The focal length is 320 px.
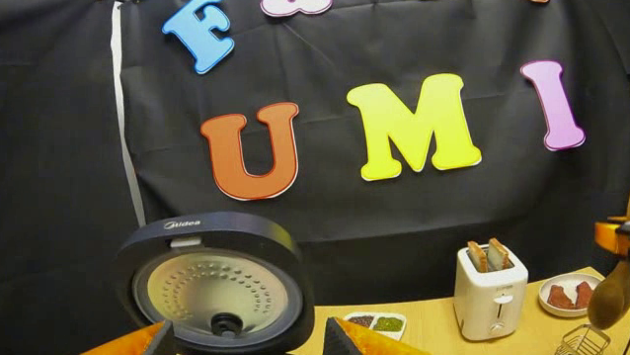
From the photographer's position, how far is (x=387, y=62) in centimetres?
79.2

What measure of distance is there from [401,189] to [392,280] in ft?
0.893

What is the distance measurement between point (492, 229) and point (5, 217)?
128.6 cm

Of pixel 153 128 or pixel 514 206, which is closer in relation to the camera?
pixel 514 206

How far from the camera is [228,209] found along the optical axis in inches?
34.87

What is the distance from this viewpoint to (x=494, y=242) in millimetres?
545

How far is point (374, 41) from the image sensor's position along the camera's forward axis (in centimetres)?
79.9

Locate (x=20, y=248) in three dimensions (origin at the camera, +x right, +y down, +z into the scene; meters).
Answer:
(-0.766, 0.214, 0.537)

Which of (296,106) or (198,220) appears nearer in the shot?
(198,220)

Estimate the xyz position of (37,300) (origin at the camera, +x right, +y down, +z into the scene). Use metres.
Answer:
(-0.742, 0.388, 0.545)

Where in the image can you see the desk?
[517, 353]

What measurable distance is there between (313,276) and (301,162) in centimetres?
35.2

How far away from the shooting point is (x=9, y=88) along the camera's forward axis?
20.56 inches

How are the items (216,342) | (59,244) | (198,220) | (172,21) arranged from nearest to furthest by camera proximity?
(198,220) → (216,342) → (59,244) → (172,21)

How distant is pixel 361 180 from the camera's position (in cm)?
81.5

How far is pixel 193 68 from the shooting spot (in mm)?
910

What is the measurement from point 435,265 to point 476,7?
84.0cm

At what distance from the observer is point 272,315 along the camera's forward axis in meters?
0.317
